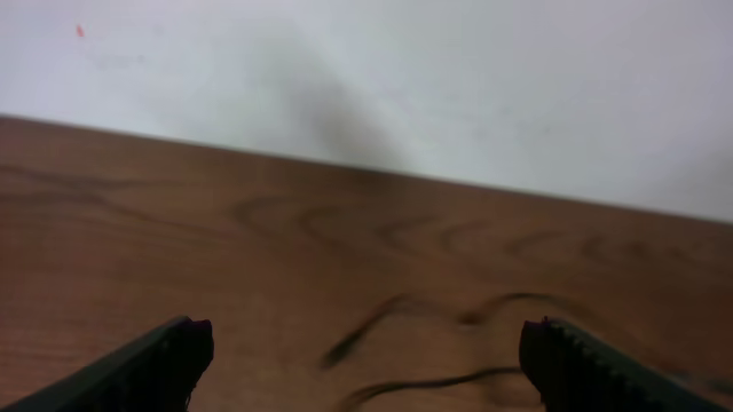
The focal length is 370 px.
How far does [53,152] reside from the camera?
49.8cm

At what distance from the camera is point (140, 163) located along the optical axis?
515 millimetres

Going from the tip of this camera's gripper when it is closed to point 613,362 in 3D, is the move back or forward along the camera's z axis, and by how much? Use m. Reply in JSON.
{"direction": "back", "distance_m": 0.026}

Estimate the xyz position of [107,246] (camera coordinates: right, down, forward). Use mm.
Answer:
(-322, 49, 453)

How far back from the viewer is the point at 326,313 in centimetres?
46.4

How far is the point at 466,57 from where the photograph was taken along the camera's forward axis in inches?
15.41

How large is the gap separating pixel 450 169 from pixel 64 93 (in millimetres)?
525

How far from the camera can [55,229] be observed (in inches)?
17.78

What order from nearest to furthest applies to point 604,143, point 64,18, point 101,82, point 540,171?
point 64,18
point 101,82
point 604,143
point 540,171

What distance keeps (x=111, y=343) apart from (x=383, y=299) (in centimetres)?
31.3

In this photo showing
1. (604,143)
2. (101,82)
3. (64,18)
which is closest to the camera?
(64,18)

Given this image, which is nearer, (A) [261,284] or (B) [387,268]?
(A) [261,284]

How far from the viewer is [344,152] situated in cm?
54.1

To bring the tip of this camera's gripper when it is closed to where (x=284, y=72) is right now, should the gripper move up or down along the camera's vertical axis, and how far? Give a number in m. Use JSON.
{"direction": "up", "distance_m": 0.185}

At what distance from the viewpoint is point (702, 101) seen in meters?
0.426

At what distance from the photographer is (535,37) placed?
1.202ft

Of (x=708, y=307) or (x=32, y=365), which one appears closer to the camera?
(x=32, y=365)

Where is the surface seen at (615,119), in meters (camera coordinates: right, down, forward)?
(0.305, -0.108, 0.457)

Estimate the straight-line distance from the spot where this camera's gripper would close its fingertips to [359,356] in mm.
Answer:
380

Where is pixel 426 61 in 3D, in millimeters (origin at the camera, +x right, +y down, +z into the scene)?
(61, -156, 398)

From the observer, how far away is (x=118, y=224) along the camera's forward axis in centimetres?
46.9

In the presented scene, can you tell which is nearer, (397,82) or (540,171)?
(397,82)

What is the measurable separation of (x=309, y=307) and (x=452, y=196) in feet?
0.911

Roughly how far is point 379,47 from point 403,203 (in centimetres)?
24.2

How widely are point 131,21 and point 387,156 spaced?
338mm

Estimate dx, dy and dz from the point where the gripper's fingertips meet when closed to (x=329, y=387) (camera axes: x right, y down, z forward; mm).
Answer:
(-45, 173, 329)

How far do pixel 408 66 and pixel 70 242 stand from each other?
1.486ft
